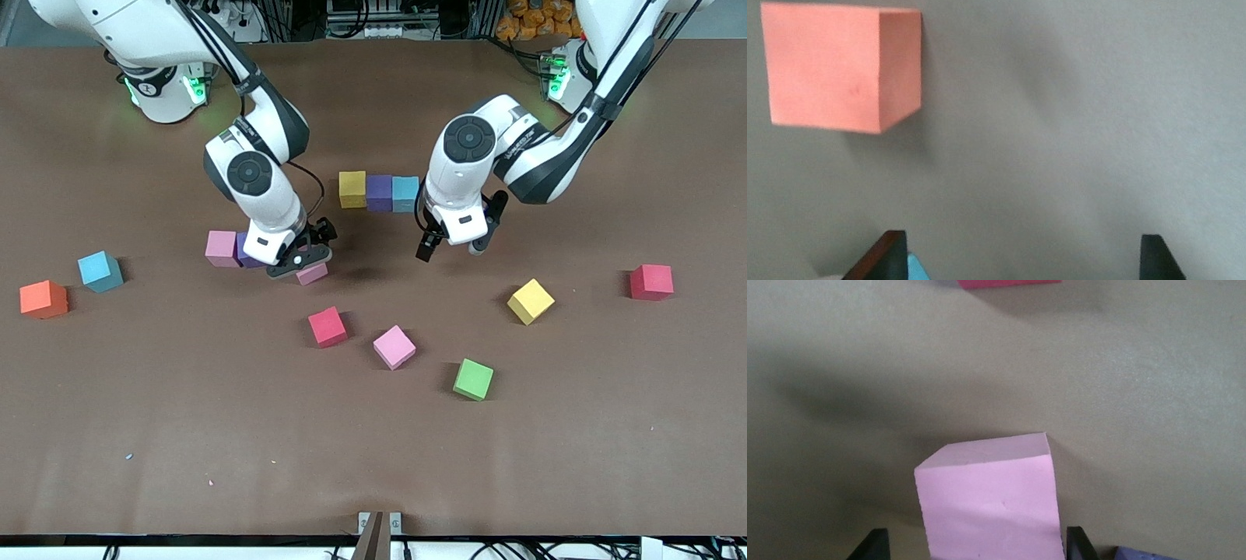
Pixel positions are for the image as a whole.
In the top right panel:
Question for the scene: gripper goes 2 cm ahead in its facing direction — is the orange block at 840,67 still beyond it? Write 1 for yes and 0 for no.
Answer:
1
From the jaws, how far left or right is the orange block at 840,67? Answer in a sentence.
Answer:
The left/right gap between the gripper fingers and the orange block at 840,67 measures 9.4 cm left.
